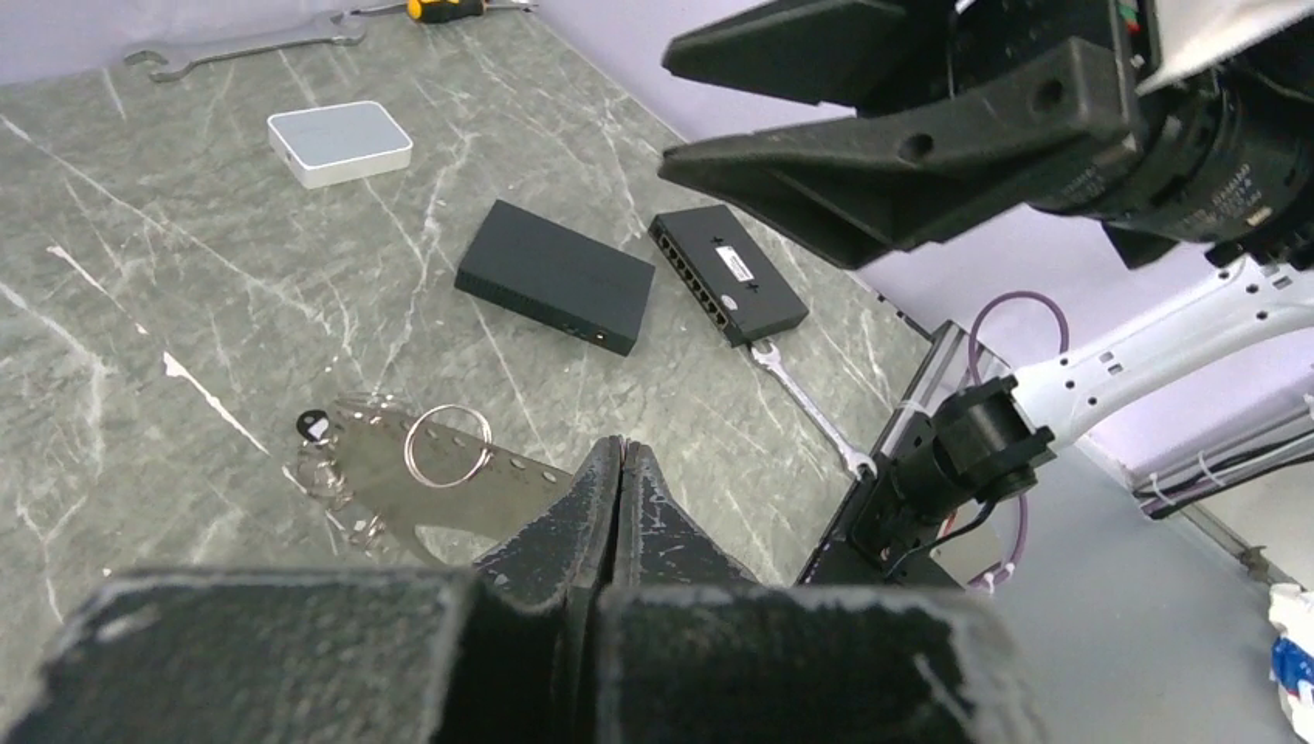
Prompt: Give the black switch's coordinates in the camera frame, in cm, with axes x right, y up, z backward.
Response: [6.9, 7.9, -65.5]

